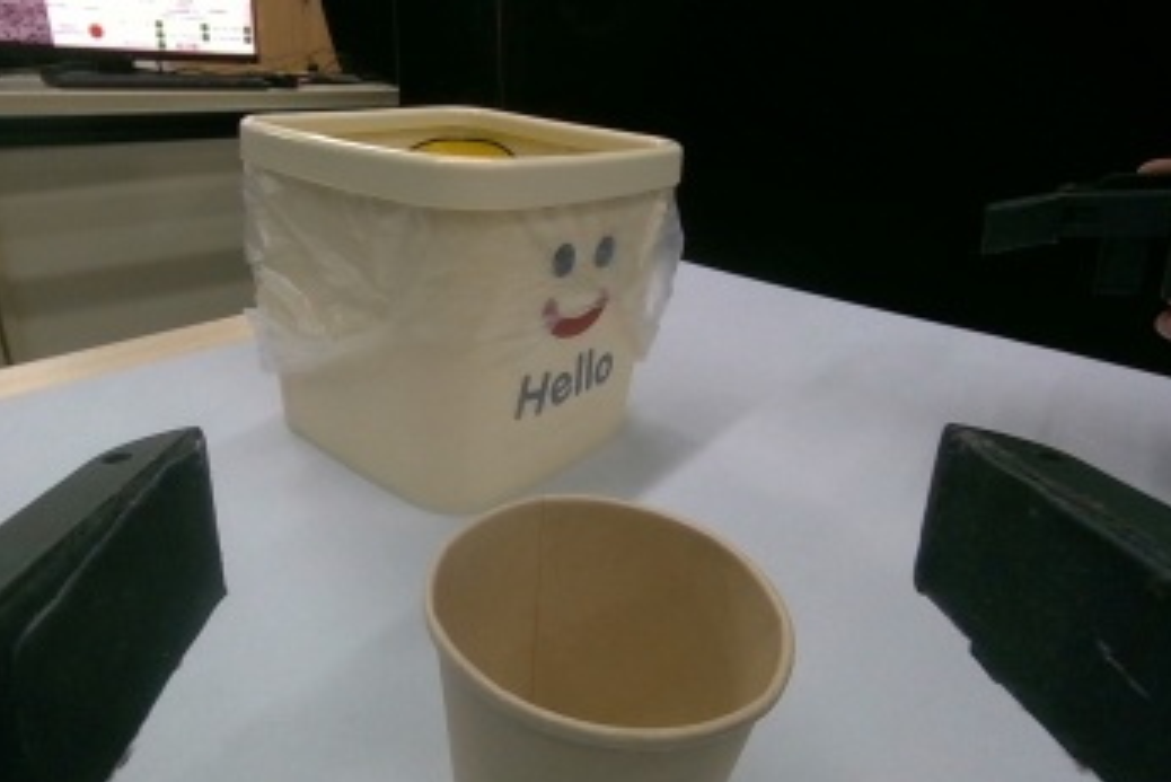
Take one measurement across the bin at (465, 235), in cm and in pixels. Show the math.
Physical size ≈ 19.2 cm
Opposite edges: (254, 317), (663, 302)
Apparent size = √((663 − 254)² + (317 − 302)²) = 409 px
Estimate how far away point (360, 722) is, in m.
0.216
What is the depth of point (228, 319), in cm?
57.3
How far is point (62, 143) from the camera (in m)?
0.984
